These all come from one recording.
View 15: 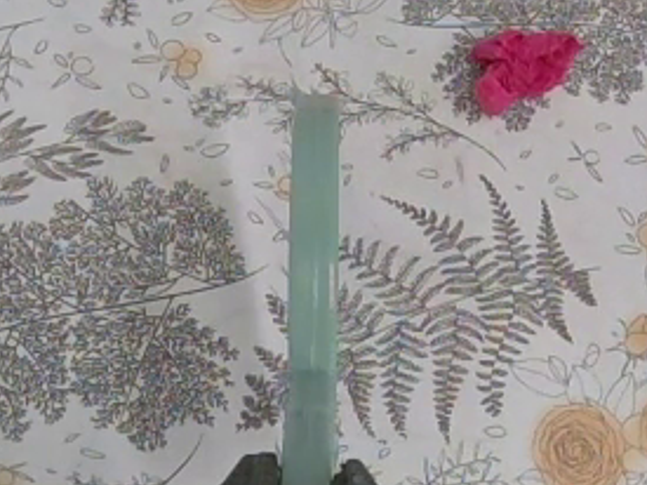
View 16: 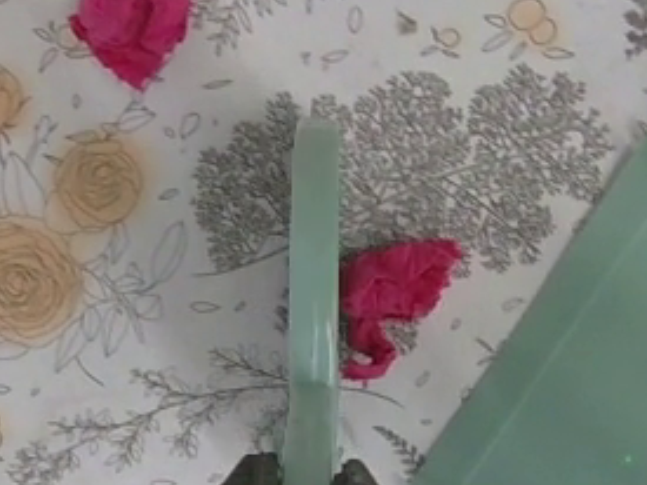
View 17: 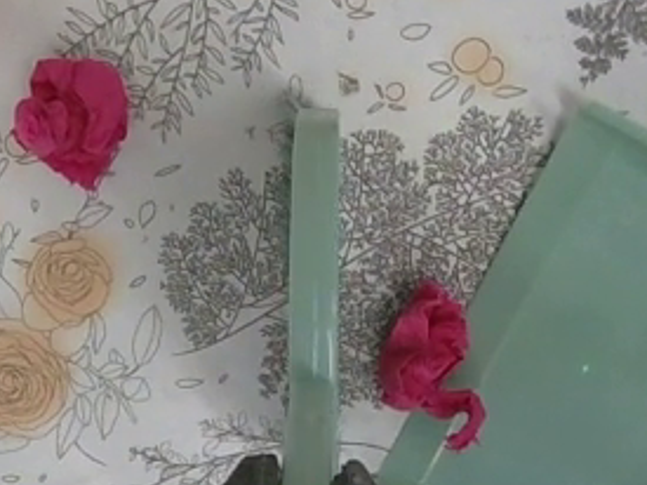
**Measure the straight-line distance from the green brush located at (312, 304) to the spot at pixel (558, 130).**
15.2 cm

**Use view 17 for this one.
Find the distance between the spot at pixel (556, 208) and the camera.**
28.8 cm

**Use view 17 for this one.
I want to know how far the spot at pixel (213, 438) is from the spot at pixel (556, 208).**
13.4 cm

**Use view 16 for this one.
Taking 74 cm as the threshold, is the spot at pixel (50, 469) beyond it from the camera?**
no

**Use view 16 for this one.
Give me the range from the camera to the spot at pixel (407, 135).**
29.3 cm

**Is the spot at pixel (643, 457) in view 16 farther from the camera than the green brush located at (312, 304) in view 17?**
yes

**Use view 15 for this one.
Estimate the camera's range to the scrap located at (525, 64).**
38.7 cm

